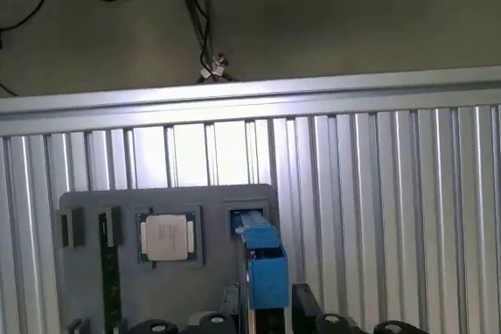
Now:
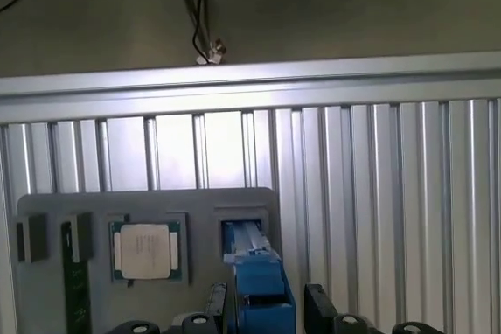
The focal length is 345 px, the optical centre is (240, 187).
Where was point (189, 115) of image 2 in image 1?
[201, 124]
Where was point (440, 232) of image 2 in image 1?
[413, 220]
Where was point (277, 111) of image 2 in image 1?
[274, 120]
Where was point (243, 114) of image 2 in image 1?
[246, 123]
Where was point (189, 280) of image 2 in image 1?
[203, 261]
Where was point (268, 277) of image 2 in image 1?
[268, 239]
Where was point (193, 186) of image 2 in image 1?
[205, 183]
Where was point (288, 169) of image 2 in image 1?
[284, 168]
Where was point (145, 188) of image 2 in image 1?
[165, 185]
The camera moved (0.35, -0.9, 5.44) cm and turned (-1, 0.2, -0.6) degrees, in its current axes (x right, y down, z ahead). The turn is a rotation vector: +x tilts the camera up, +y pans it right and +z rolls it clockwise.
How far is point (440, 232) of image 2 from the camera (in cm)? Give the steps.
Match in image 1: (413, 220)
Lens distortion: small
With the camera's turn undone = (413, 220) rotated by (1, -0.2, 0.6) degrees = (411, 216)
Disparity in x = 411 − 440 = -29 px
Pixels from centre = 411 − 240 = 171 px
Depth = (focal length × move right − pixels from centre × move ahead) / disparity = (345 × 0.35 − 171 × 5.44) / (-29) = (120.75 − 930.24) / (-29) = -809.49 / (-29) = 27.9 cm
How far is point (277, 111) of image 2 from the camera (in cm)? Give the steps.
Match in image 1: (274, 120)
Lens distortion: small
With the camera's turn undone = (274, 120) rotated by (1, -0.2, 0.6) degrees = (274, 114)
Disparity in x = 274 − 277 = -3 px, too small to triangulate
Estimated depth ≈ 27.6 cm
